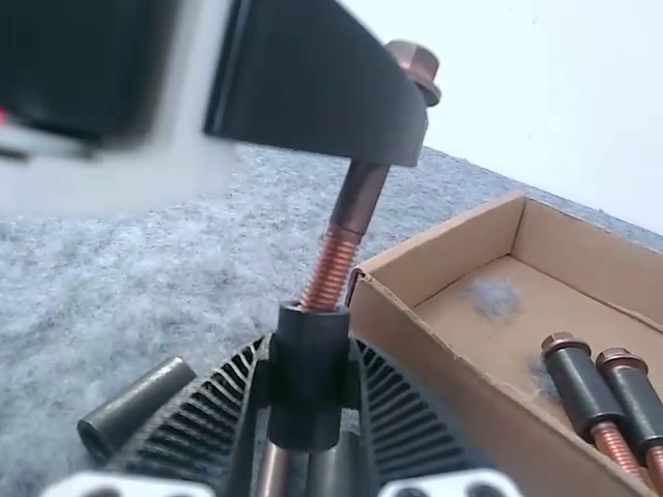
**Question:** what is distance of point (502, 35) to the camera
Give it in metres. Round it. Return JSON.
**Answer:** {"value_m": 0.38}

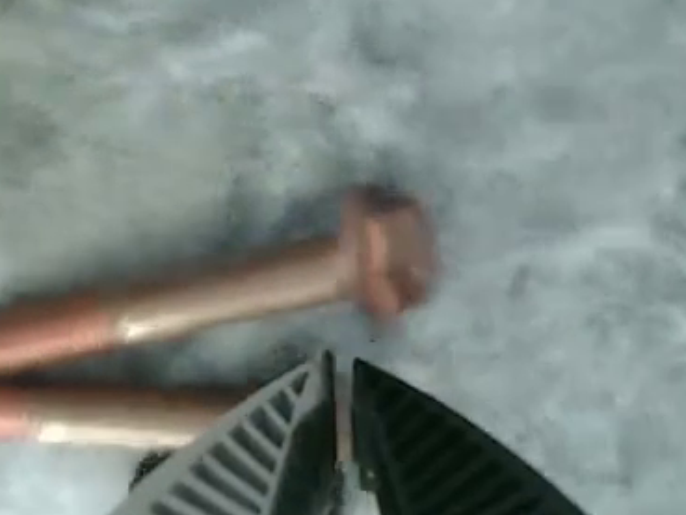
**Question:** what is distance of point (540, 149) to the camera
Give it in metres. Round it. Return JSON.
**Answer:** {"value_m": 0.12}

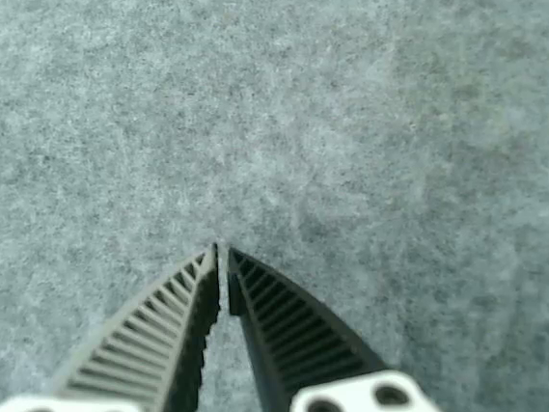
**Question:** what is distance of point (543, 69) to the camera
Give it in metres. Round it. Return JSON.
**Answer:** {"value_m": 0.15}

